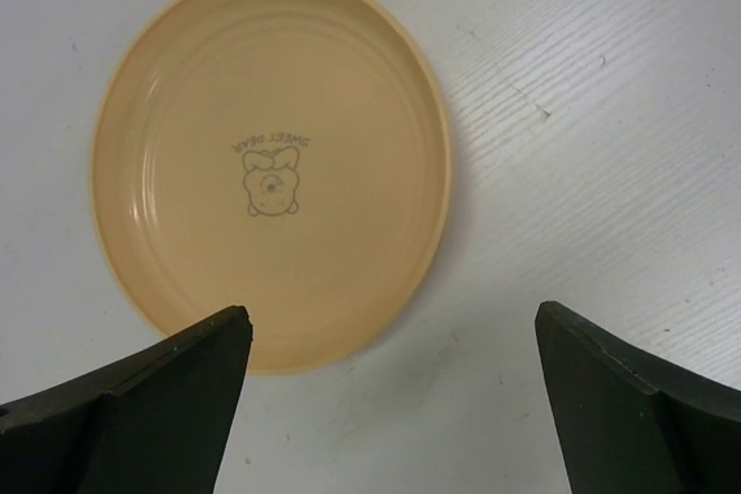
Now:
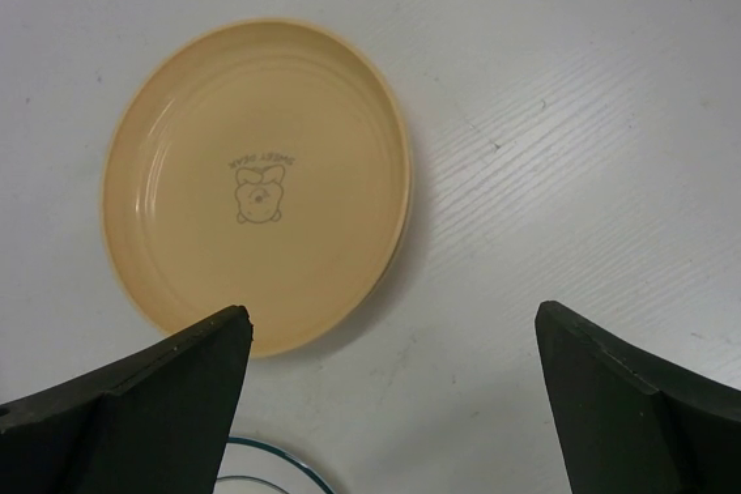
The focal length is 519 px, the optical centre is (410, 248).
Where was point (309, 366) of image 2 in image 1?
[339, 368]
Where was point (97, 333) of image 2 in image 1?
[105, 336]
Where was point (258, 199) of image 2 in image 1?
[270, 188]
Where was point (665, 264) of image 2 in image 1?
out of view
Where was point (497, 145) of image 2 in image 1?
[547, 113]
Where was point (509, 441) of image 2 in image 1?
hidden
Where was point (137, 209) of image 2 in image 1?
[134, 204]
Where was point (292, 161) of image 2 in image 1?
[306, 141]
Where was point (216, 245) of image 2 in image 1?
[226, 241]
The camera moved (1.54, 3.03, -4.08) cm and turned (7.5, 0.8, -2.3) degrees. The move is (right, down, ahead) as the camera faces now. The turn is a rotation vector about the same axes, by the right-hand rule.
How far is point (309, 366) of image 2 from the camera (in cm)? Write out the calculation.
Match in image 1: (339, 368)
Lens distortion: small
Without the rotation = (339, 368) rotated by (-7.5, -0.8, 2.3) degrees = (322, 439)
Parallax in y = 439 - 366 = 73 px
Pixels from centre = 439 - 248 = 191 px
Depth = (focal length · move down - pixels from centre · move ahead) / parallax = (519 · 3.03 - 191 · (-4.08)) / 73 = (1572.57 - (-779.28)) / 73 = 2351.85 / 73 = 32.2 cm
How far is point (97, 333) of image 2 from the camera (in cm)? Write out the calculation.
Match in image 1: (105, 336)
Lens distortion: small
Without the rotation = (105, 336) rotated by (-7.5, -0.8, 2.3) degrees = (81, 396)
Parallax in y = 396 - 333 = 63 px
Pixels from centre = 396 - 248 = 148 px
Depth = (focal length · move down - pixels from centre · move ahead) / parallax = (519 · 3.03 - 148 · (-4.08)) / 63 = (1572.57 - (-603.84)) / 63 = 2176.41 / 63 = 34.5 cm
